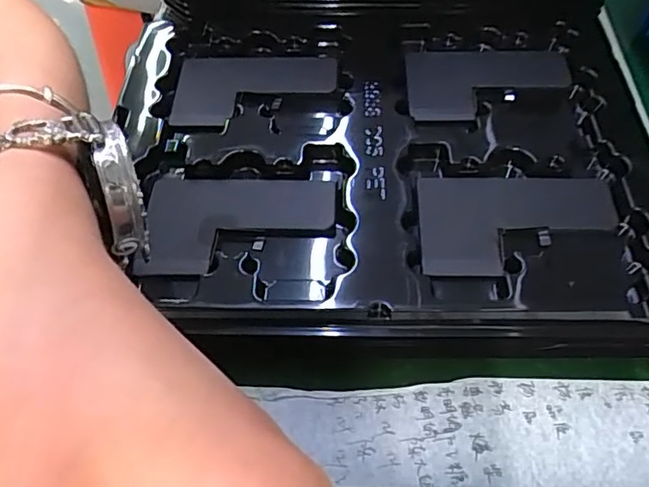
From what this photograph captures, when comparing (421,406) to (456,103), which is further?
(456,103)

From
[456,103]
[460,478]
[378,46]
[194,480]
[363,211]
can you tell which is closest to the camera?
[194,480]

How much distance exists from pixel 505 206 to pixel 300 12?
20.0 centimetres

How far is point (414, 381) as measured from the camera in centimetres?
26.0

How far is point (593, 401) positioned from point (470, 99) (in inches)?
6.80

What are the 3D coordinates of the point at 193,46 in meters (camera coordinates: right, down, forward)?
(-0.084, -0.126, 0.354)

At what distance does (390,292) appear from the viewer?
0.24 m

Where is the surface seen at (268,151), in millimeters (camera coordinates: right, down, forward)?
(-30, -49, 291)

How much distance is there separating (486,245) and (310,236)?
0.280 ft

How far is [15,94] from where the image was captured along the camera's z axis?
0.19 metres

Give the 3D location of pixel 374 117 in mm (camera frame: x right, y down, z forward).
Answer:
(28, -69, 303)

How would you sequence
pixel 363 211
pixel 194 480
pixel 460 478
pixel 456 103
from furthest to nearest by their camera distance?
1. pixel 456 103
2. pixel 363 211
3. pixel 460 478
4. pixel 194 480

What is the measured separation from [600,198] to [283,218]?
0.16m

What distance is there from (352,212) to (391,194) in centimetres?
2.2

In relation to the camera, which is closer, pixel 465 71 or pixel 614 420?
pixel 614 420

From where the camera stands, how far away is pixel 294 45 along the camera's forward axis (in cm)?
34.5

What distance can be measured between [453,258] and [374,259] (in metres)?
0.04

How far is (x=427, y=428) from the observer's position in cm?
24.9

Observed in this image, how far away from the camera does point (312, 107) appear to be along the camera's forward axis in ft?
1.05

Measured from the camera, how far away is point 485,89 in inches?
12.59

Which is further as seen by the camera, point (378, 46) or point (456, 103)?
point (378, 46)

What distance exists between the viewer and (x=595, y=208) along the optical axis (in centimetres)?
27.3

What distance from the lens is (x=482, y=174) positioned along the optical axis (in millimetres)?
287
